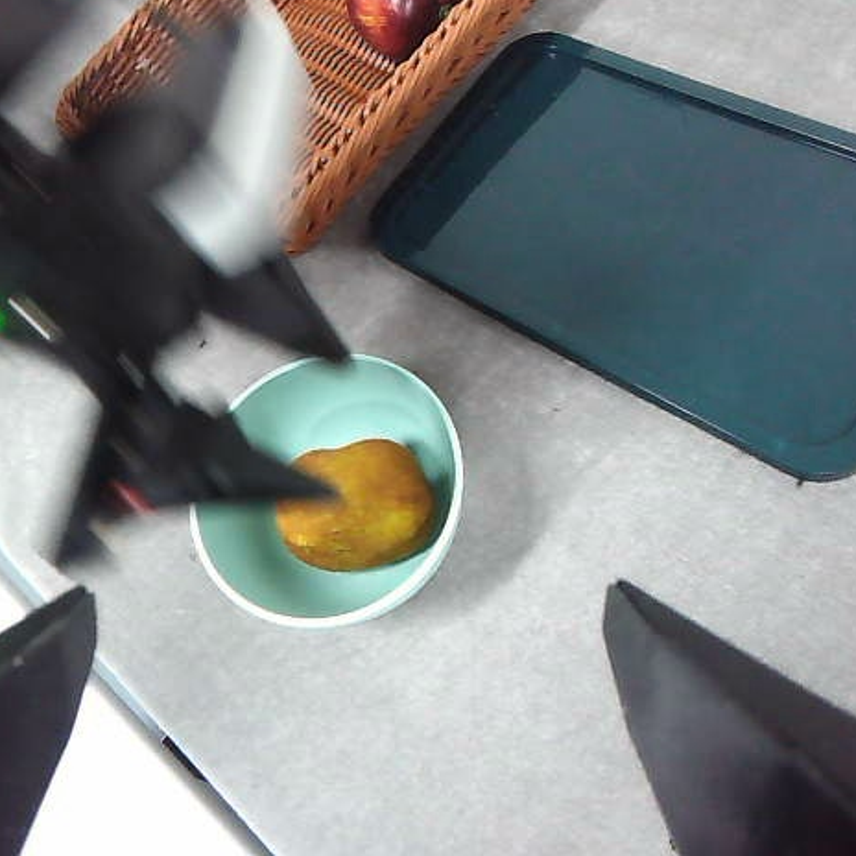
> Which direction, left or right, aligns the end effector with the flat black tray @ (668, 249)? Use a full sentence.
To line up with the flat black tray @ (668, 249), the gripper must shift right.
> Fingertips to the bowl @ (246, 569), what's the distance? Use a full sentence.
The gap between the jaw tips and the bowl @ (246, 569) is about 0.244m.
> Ignoring left-right and up-down, how far ahead of the fingers along the tool axis is the flat black tray @ (668, 249)? Use a full sentence.
The along-axis distance from the fingertips to the flat black tray @ (668, 249) works out to 0.296m.
